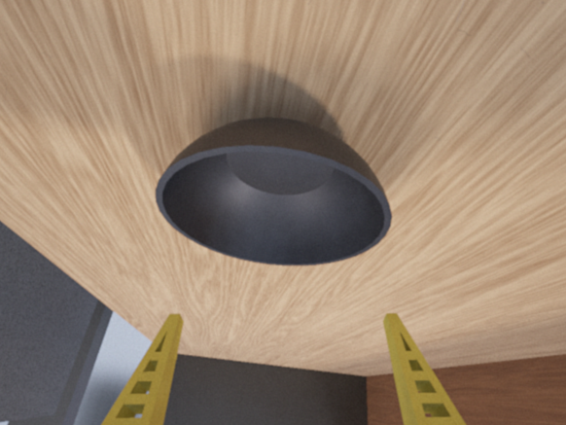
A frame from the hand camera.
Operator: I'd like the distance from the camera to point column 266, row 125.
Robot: 11.6 centimetres
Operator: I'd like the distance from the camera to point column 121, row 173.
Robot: 19.9 centimetres
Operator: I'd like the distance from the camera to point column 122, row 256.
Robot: 32.8 centimetres
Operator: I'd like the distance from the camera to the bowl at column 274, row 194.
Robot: 19.5 centimetres
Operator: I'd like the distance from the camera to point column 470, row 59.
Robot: 11.6 centimetres
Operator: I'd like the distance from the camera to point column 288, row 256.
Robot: 19.7 centimetres
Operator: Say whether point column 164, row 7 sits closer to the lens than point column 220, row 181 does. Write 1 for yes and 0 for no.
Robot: 1
